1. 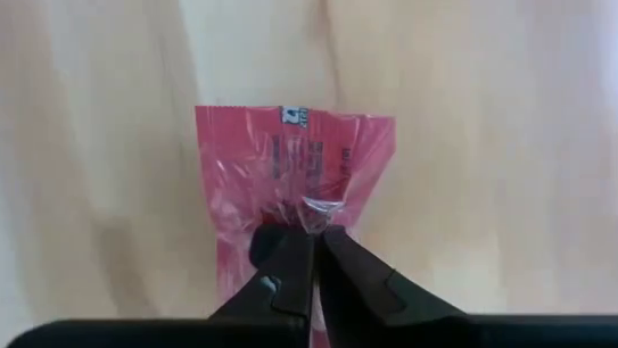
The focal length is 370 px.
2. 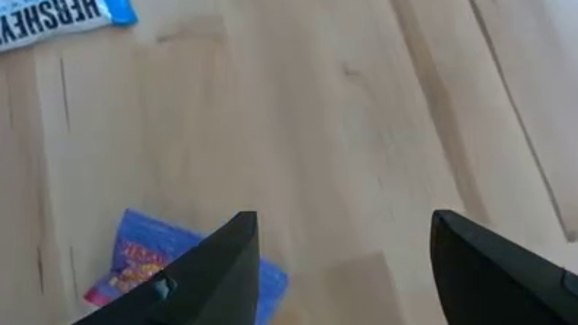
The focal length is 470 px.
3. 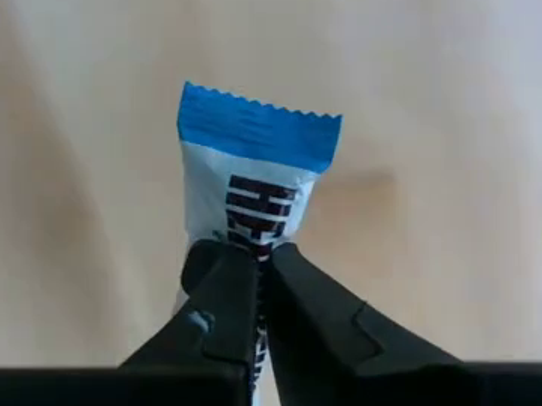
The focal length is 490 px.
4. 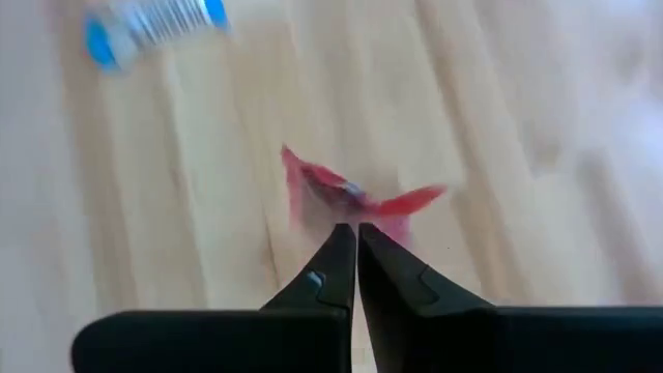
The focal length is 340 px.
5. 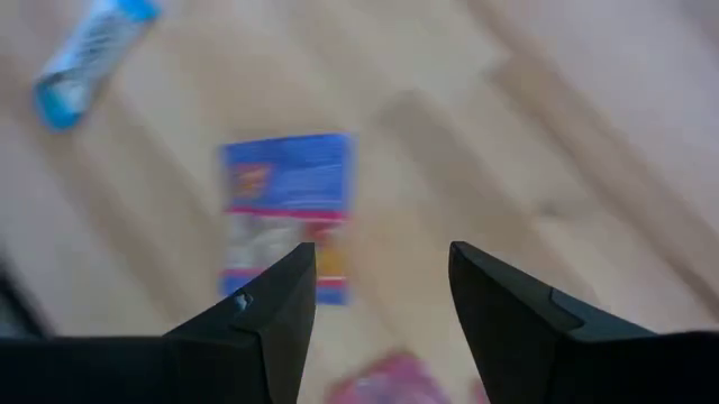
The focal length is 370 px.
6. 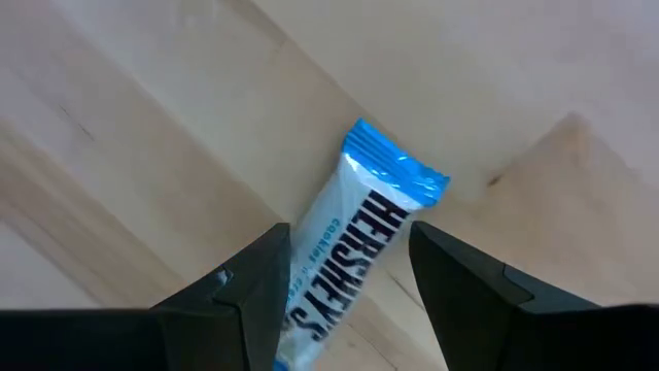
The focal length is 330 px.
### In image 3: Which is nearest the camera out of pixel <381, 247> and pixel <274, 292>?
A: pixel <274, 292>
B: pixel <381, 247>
A

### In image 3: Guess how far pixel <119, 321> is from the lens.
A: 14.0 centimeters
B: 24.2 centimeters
A

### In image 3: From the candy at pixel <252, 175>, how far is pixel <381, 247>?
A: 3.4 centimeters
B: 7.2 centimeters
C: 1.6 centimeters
B

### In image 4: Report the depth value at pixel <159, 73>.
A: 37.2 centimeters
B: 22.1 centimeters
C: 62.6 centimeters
B

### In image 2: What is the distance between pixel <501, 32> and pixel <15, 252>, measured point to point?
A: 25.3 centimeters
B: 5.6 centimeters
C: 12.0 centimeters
A

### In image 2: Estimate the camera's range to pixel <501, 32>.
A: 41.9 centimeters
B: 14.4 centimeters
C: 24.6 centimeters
C

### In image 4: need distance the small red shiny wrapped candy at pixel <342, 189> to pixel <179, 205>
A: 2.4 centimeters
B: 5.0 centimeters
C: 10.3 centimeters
C

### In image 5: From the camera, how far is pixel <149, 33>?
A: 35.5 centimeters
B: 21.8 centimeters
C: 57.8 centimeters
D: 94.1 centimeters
B

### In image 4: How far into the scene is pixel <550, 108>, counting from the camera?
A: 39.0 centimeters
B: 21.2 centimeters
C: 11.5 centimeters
B

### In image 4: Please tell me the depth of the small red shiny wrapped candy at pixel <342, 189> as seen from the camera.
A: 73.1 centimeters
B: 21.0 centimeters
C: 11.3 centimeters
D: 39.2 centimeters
B

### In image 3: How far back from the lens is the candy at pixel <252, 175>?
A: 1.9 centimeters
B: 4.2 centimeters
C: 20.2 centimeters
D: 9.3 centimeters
D

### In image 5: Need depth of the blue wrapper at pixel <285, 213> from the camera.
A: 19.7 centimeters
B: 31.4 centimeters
A

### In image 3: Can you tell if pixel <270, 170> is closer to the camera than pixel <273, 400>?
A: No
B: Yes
B

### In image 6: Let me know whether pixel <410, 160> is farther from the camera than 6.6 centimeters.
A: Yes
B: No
A

